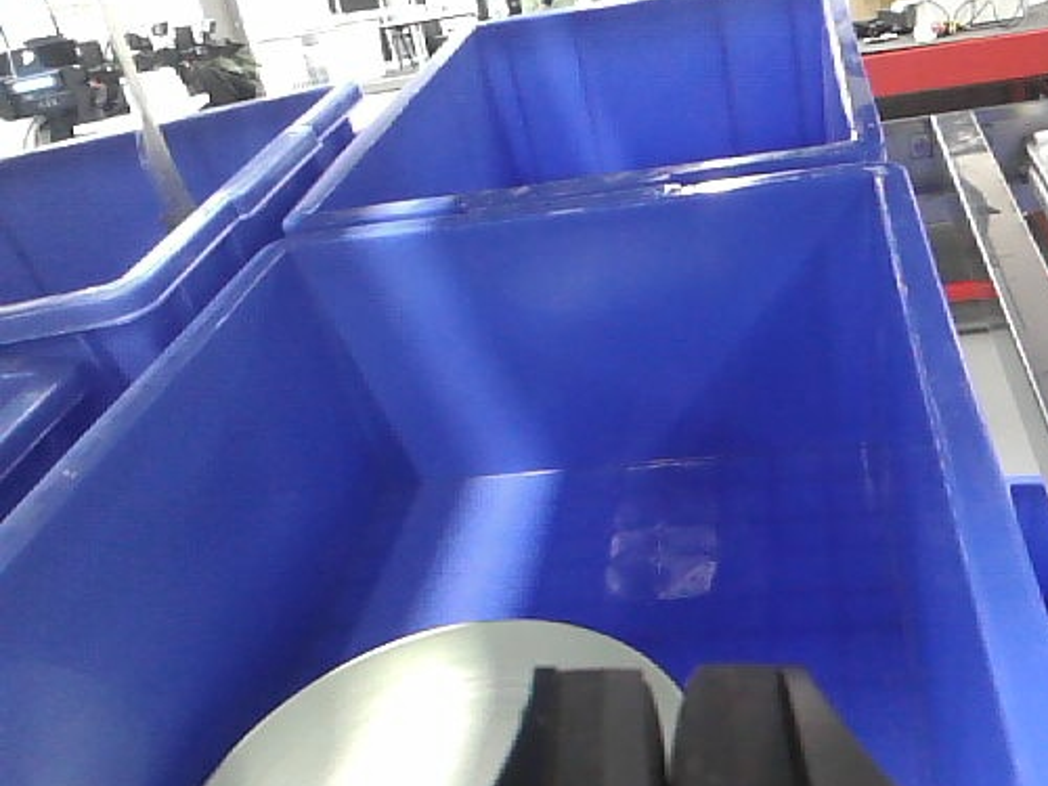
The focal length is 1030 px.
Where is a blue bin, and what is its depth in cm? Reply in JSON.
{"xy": [686, 86], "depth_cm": 99.3}
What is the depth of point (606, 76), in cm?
99.3
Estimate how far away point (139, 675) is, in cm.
41.9
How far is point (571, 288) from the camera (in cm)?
57.3
